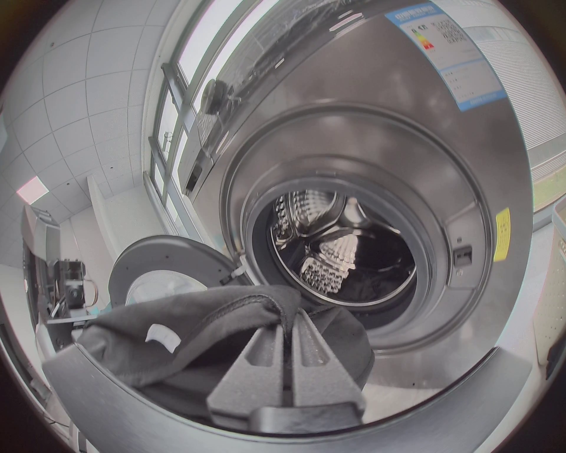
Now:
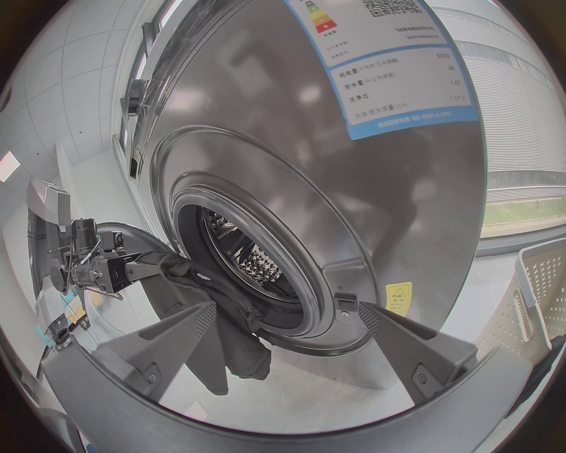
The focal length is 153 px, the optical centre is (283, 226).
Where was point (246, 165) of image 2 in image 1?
[376, 135]
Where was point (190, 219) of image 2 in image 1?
[260, 226]
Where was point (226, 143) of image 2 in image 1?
[355, 118]
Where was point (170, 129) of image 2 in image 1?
[274, 116]
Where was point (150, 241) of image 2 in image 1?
[211, 254]
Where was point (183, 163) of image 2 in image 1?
[284, 149]
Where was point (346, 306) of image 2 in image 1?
[462, 262]
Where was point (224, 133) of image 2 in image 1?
[353, 109]
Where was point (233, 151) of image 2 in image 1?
[363, 123]
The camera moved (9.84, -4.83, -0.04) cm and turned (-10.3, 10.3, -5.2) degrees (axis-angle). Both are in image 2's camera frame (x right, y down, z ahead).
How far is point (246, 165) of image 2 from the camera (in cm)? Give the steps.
In image 1: (376, 135)
Lens distortion: too large to triangulate
Estimated depth ≈ 10.9 cm
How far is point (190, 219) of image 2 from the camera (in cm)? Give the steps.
In image 1: (260, 226)
Lens distortion: too large to triangulate
Estimated depth ≈ 28.1 cm
